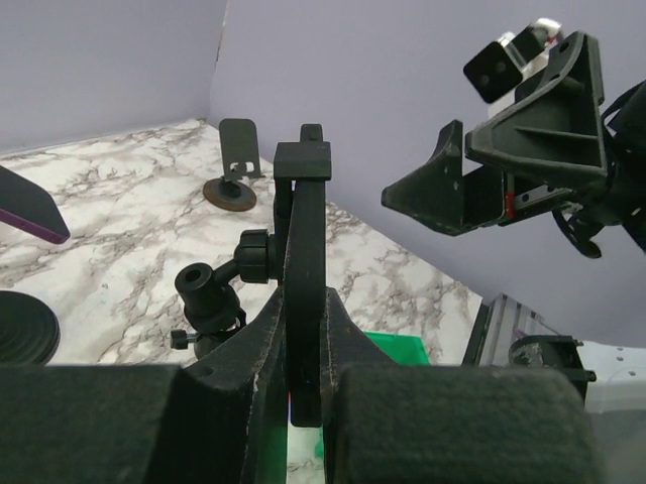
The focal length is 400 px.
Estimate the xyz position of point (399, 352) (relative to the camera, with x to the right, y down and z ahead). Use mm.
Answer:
(90, 130, 487)

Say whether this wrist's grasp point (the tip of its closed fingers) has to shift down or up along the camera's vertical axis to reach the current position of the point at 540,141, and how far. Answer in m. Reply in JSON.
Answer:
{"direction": "up", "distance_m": 0.079}

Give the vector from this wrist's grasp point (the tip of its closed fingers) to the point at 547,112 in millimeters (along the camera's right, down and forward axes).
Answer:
(137, -98, 82)

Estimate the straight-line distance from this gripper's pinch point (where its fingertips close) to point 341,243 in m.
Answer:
0.560

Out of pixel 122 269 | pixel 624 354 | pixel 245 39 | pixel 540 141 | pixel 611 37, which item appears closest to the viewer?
pixel 540 141

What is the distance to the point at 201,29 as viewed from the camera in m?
0.762

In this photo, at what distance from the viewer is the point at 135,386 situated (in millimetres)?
34

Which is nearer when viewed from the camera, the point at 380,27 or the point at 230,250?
the point at 230,250

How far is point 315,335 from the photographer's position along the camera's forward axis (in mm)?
114

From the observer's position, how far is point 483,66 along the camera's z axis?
1.065 ft

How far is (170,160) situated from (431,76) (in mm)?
483

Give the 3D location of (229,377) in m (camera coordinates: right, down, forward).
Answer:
(-0.017, 0.023, 0.069)

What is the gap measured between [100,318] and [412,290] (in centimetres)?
46.4

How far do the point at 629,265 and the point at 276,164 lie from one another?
2.317 feet

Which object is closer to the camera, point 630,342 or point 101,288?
point 101,288

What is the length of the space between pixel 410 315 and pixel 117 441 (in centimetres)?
61.9

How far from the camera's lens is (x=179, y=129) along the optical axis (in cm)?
82.1

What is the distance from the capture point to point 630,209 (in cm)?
30.9

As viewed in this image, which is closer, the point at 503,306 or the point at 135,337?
the point at 135,337

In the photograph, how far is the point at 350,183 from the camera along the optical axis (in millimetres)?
815

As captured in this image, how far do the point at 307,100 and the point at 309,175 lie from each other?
693 mm

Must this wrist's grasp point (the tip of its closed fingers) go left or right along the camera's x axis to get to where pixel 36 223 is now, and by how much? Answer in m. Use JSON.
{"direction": "left", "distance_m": 0.185}

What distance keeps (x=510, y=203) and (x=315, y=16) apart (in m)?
0.597

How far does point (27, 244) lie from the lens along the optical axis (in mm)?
470

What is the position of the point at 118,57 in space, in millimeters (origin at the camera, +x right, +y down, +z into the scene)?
(-346, -315, 652)

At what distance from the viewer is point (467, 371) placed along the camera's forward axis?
0.110 feet

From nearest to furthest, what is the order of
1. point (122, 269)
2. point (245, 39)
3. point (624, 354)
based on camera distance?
point (624, 354) < point (122, 269) < point (245, 39)
